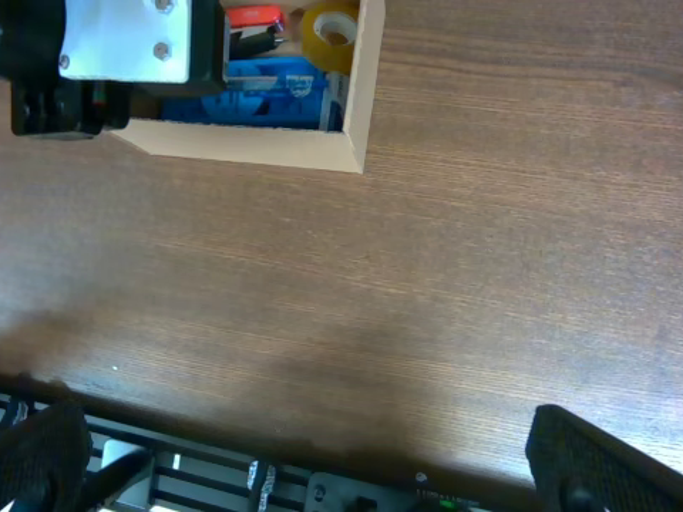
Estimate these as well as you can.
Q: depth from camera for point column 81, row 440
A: 9.0 centimeters
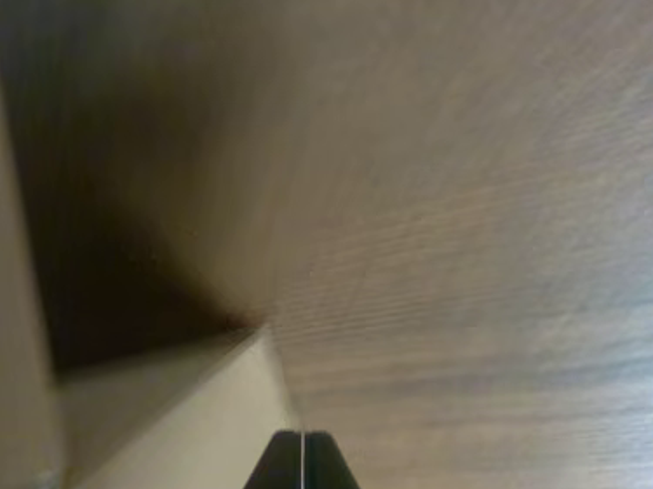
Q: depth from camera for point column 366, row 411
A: 19.1 centimeters
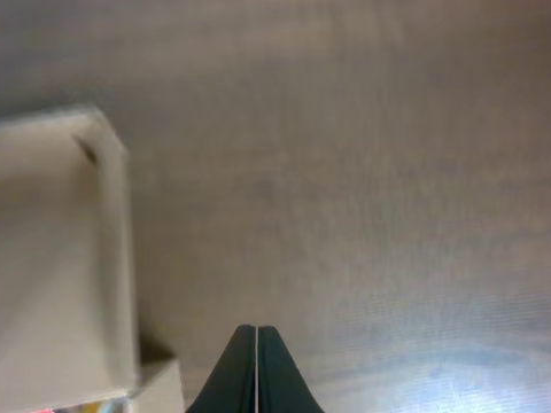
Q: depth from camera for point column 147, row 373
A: 26.5 centimeters
